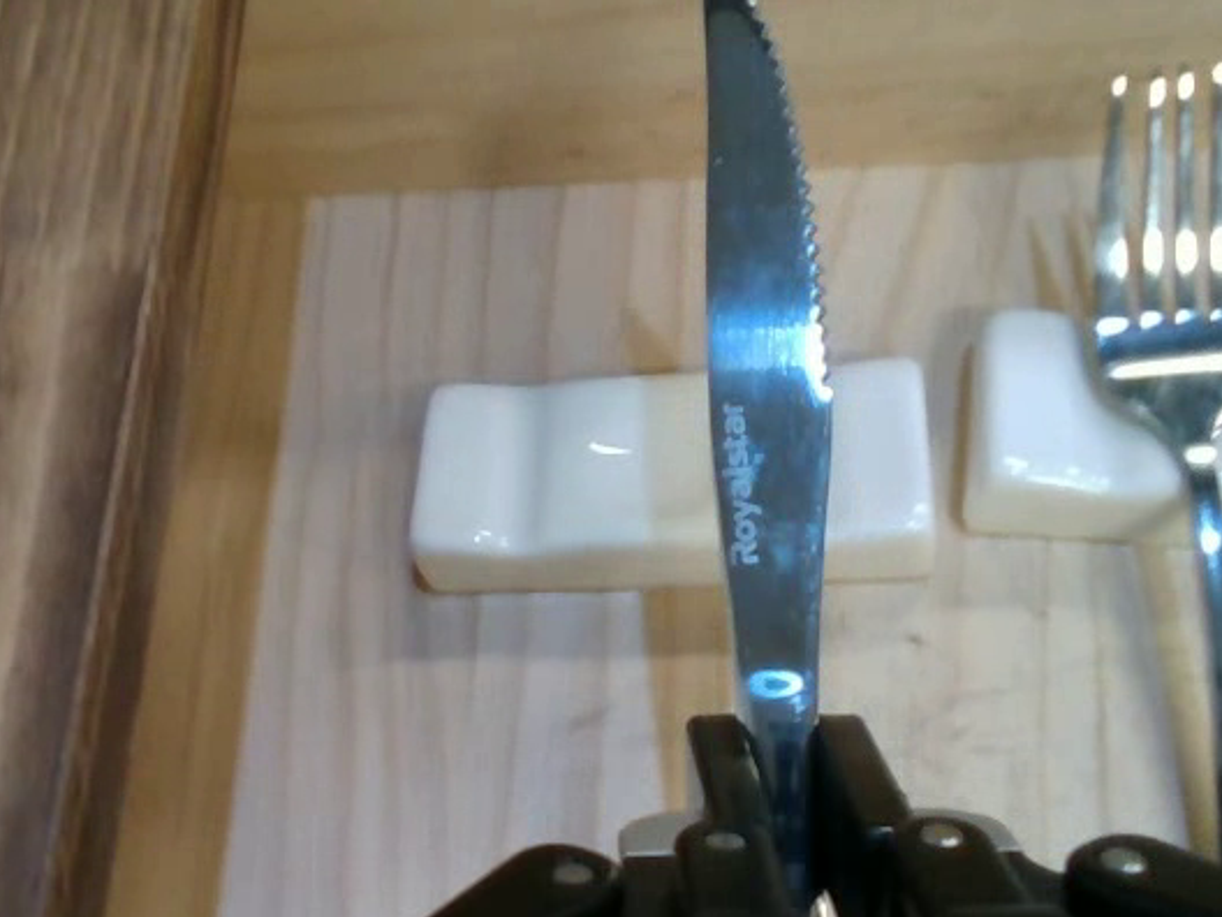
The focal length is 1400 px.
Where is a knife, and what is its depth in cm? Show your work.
Pixel: (771, 443)
Edge pixels: (710, 447), (828, 443)
Apparent span = √((828 - 710)² + (447 - 443)²) = 118 px
True span ≈ 1.5 cm
Distance = focal length × true span / apparent span = 1400 × 1.5 / 118 = 17.8 cm
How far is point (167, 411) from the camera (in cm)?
21.4
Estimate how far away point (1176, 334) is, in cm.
26.2
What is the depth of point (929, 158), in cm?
31.3
